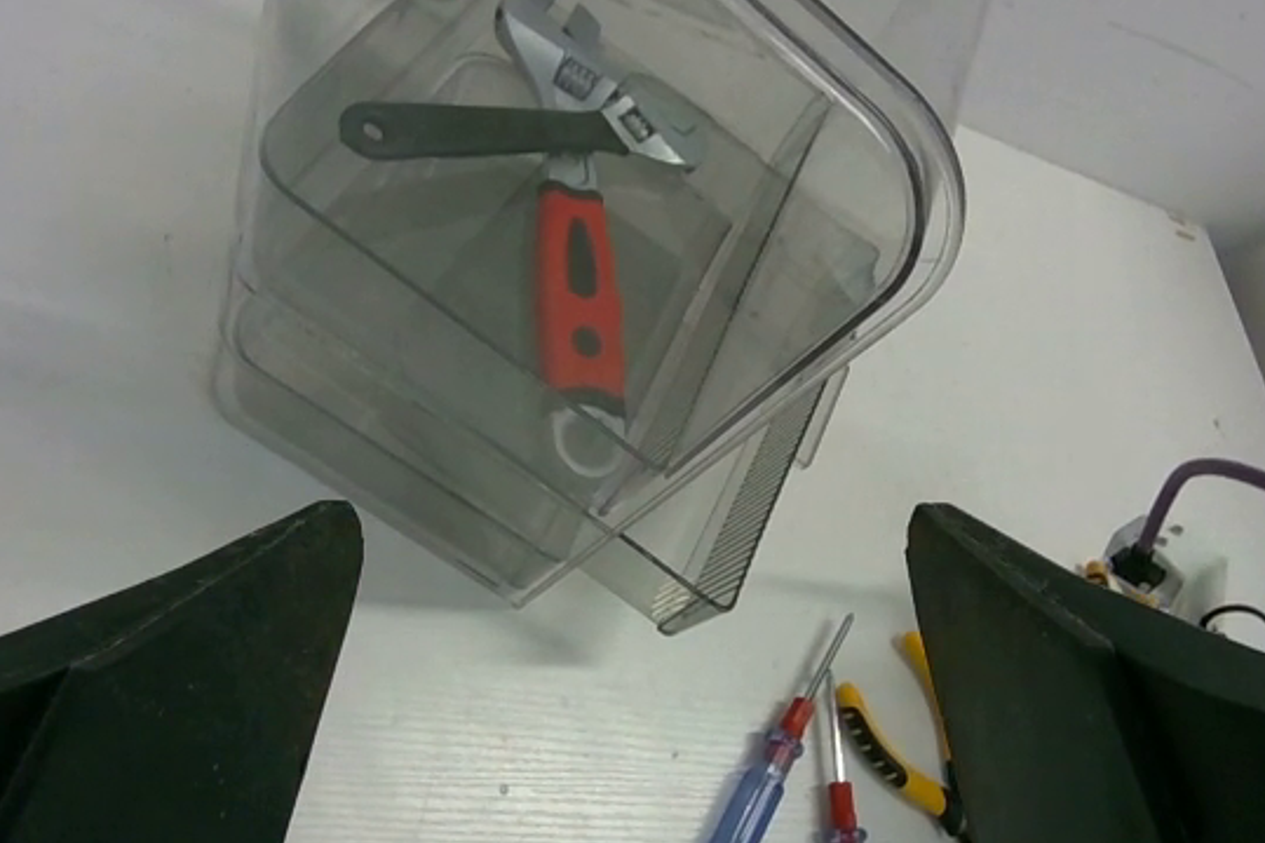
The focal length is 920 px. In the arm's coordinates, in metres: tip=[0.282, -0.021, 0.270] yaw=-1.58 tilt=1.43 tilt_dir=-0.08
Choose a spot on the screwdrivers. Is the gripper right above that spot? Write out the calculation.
Screwdrivers: at (745, 815)
Where the gripper would land: (335, 773)
Error right in the image ≈ 0.182 m
Error up in the image ≈ -0.008 m
Image right, in the arm's axes = (cos(yaw), sin(yaw)) = (cos(-1.58), sin(-1.58)) = (-0.009, -1.000)
Image up, in the arm's axes = (-sin(yaw), cos(yaw)) = (1.000, -0.009)
Move = error right × image right + error up × image up = 0.182 × (-0.009, -1.000) + (-0.008) × (1.000, -0.009) = (-0.010, -0.182) m
Goal = tip + move = (0.282, -0.021) + (-0.010, -0.182) = (0.272, -0.203) m
Distance to move = √((-0.010)² + (-0.182)²) = 0.182 m
Lined up (within 0.02 m)? 0.182 ≥ 0.02, so no
